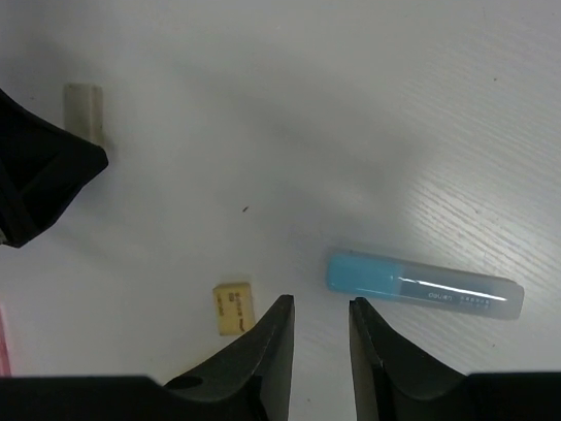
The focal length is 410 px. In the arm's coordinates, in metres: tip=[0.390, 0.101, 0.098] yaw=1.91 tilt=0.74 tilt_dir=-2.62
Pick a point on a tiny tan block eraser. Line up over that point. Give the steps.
Tiny tan block eraser: at (234, 310)
Spot straight below the gripper: (348, 260)
Error right in the image ≈ -0.074 m
Error up in the image ≈ -0.035 m
Image right, in the arm's axes = (cos(yaw), sin(yaw)) = (cos(1.91), sin(1.91)) = (-0.333, 0.943)
Image up, in the arm's axes = (-sin(yaw), cos(yaw)) = (-0.943, -0.333)
Move = error right × image right + error up × image up = -0.074 × (-0.333, 0.943) + (-0.035) × (-0.943, -0.333) = (0.058, -0.058) m
Target = tip + move = (0.390, 0.101) + (0.058, -0.058) = (0.448, 0.043) m
Distance to move = √(0.058² + (-0.058)²) = 0.082 m
Lined up already (within 0.02 m)? 0.082 ≥ 0.02, so no
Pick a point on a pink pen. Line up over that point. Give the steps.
Pink pen: at (1, 368)
Spot straight below the gripper: (348, 260)
Error right in the image ≈ -0.268 m
Error up in the image ≈ -0.093 m
Image right, in the arm's axes = (cos(yaw), sin(yaw)) = (cos(1.91), sin(1.91)) = (-0.333, 0.943)
Image up, in the arm's axes = (-sin(yaw), cos(yaw)) = (-0.943, -0.333)
Move = error right × image right + error up × image up = -0.268 × (-0.333, 0.943) + (-0.093) × (-0.943, -0.333) = (0.177, -0.222) m
Target = tip + move = (0.390, 0.101) + (0.177, -0.222) = (0.567, -0.121) m
Distance to move = √(0.177² + (-0.222)²) = 0.284 m
Lined up already (within 0.02 m)? 0.284 ≥ 0.02, so no
